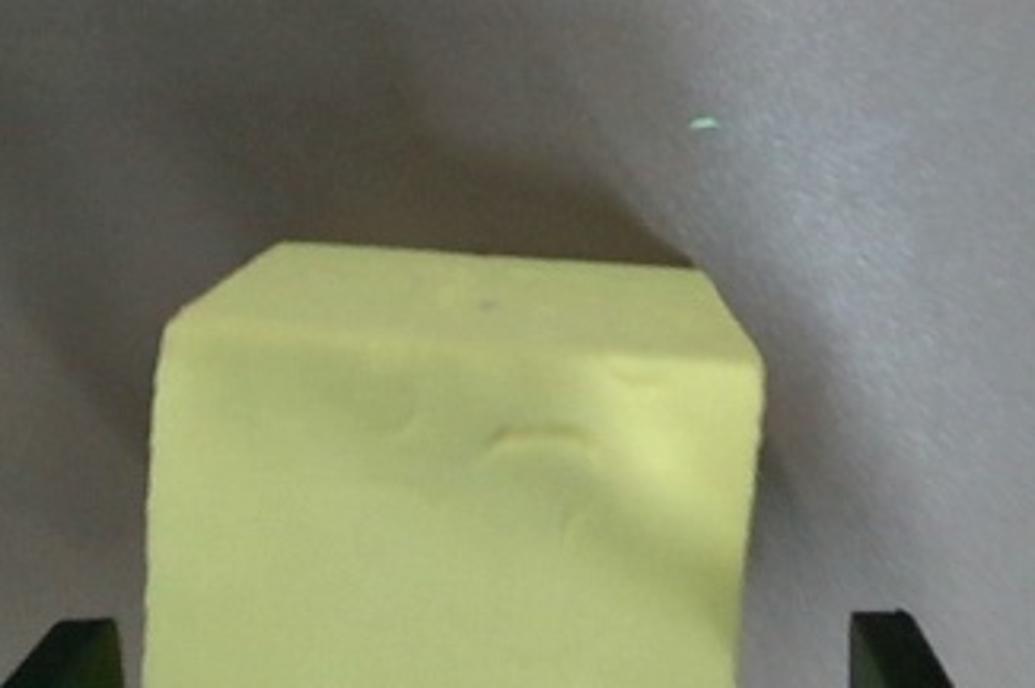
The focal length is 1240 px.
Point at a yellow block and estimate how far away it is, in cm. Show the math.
Location: (447, 514)
Edge pixels: (152, 549), (740, 586)
Size in the image = √((740 − 152)² + (586 − 549)²) = 589 px
Real size ≈ 5.8 cm
Distance = focal length × real size / size in the image = 1240 × 5.8 / 589 = 12.2 cm
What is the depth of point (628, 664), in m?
0.121
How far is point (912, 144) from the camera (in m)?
0.176
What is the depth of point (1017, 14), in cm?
17.5
